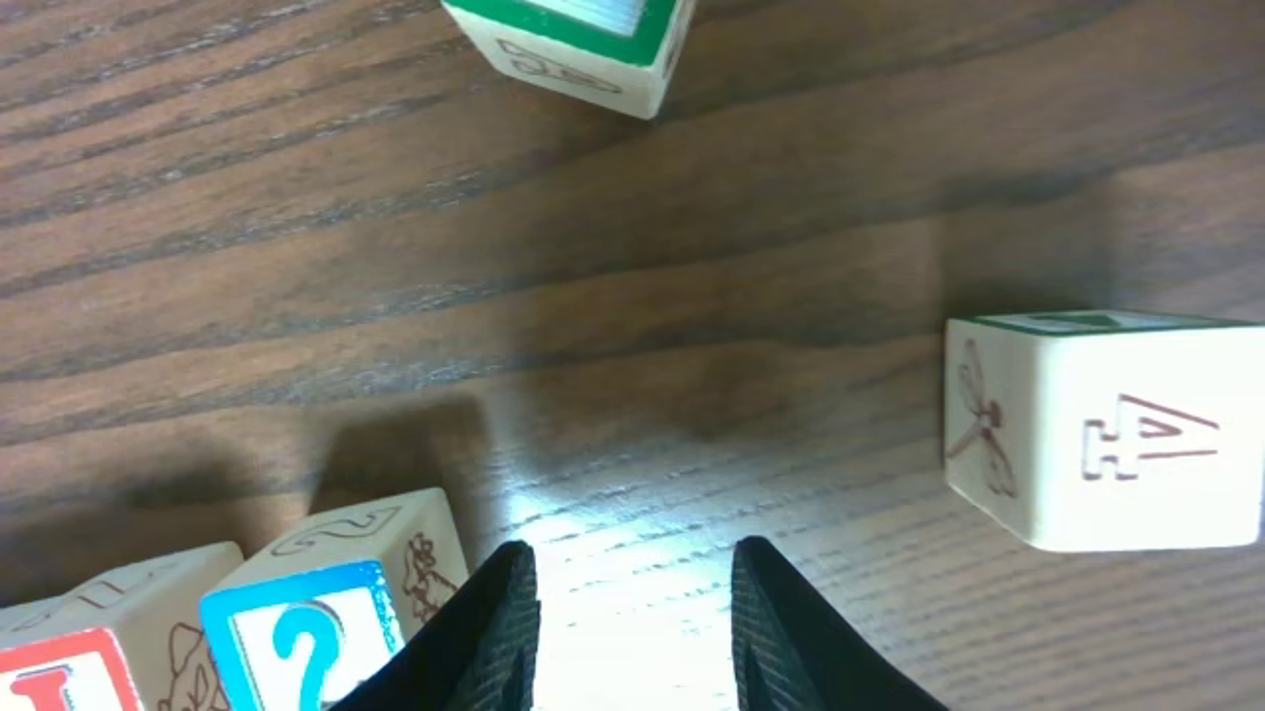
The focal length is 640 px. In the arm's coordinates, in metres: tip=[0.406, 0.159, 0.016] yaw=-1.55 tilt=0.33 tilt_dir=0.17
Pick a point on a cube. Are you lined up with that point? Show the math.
Cube: at (1103, 447)
Spot straight below the gripper: (633, 521)
Error right in the image ~ 0.065 m
Error up in the image ~ 0.024 m
Image right, in the arm's axes = (cos(yaw), sin(yaw)) = (cos(-1.55), sin(-1.55)) = (0.021, -1.000)
Image up, in the arm's axes = (-sin(yaw), cos(yaw)) = (1.000, 0.021)
Move = error right * image right + error up * image up = 0.065 * (0.021, -1.000) + 0.024 * (1.000, 0.021) = (0.025, -0.064) m
Goal = tip + move = (0.406, 0.159) + (0.025, -0.064) = (0.431, 0.095) m
Distance to move = sqrt(0.025**2 + (-0.064)**2) = 0.069 m
Lined up (within 0.02 m)? 0.069 >= 0.02, so no
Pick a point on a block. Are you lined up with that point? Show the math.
Block: at (313, 613)
Spot straight below the gripper: (633, 521)
Error right in the image ~ -0.046 m
Error up in the image ~ -0.003 m
Image right, in the arm's axes = (cos(yaw), sin(yaw)) = (cos(-1.55), sin(-1.55)) = (0.021, -1.000)
Image up, in the arm's axes = (-sin(yaw), cos(yaw)) = (1.000, 0.021)
Move = error right * image right + error up * image up = -0.046 * (0.021, -1.000) + (-0.003) * (1.000, 0.021) = (-0.004, 0.046) m
Goal = tip + move = (0.406, 0.159) + (-0.004, 0.046) = (0.402, 0.205) m
Distance to move = sqrt((-0.004)**2 + 0.046**2) = 0.046 m
Lined up (within 0.02 m)? 0.046 >= 0.02, so no
